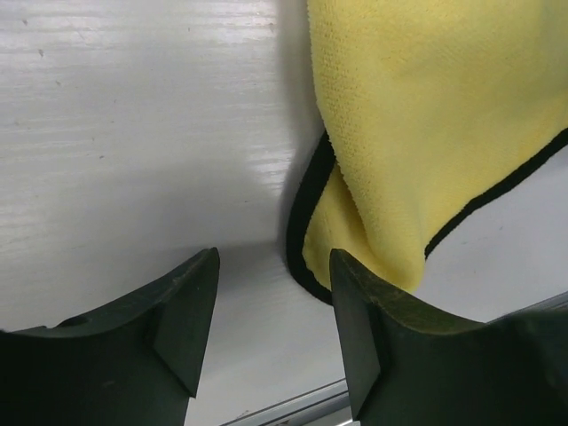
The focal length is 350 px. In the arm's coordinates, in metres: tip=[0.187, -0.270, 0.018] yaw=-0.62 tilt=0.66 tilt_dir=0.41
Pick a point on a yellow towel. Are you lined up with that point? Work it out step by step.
Yellow towel: pixel (442, 93)
Where the gripper would land if lowered straight down: (265, 247)
Error right in the image ≈ 0.081 m
Error up in the image ≈ 0.066 m
Image right, in the arm's axes = (cos(yaw), sin(yaw)) = (cos(-0.62), sin(-0.62)) = (0.814, -0.581)
Image up, in the arm's axes = (-sin(yaw), cos(yaw)) = (0.581, 0.814)
Move = error right × image right + error up × image up = 0.081 × (0.814, -0.581) + 0.066 × (0.581, 0.814) = (0.104, 0.007) m
Goal = tip + move = (0.187, -0.270) + (0.104, 0.007) = (0.291, -0.263) m
Distance to move = √(0.104² + 0.007²) = 0.104 m
Lined up (within 0.02 m)? 0.104 ≥ 0.02, so no
